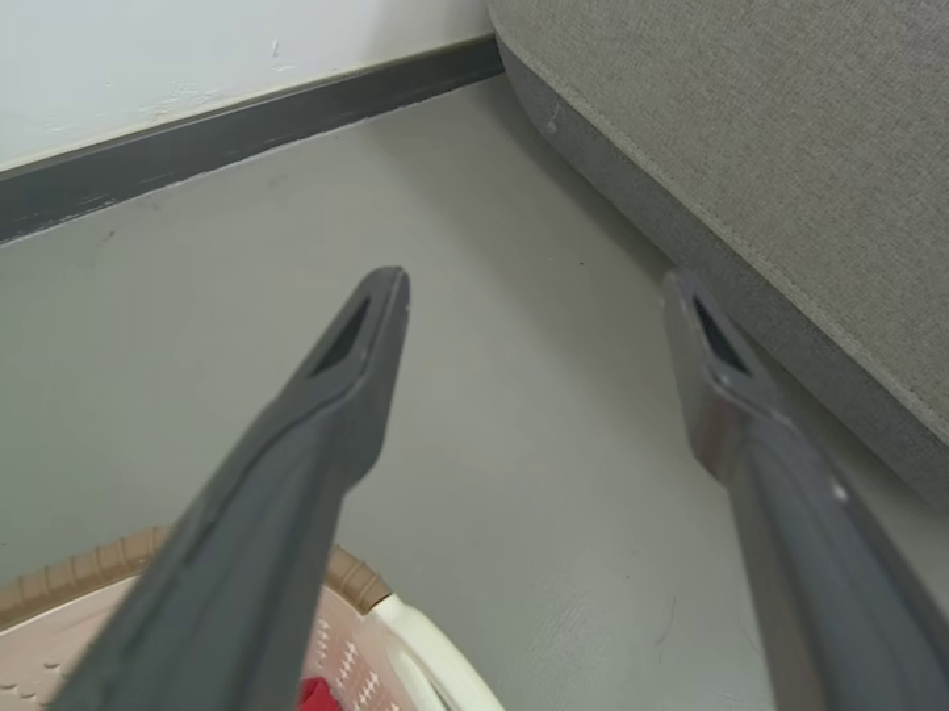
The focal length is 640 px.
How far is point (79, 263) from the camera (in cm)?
38.8
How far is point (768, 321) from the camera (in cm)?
39.1
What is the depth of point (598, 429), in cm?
42.2
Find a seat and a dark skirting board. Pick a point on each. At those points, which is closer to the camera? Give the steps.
Seat: pixel (933, 93), depth ≈ 27.3 cm
Dark skirting board: pixel (79, 185), depth ≈ 40.4 cm
Depths: 27.3 < 40.4
Closer: seat
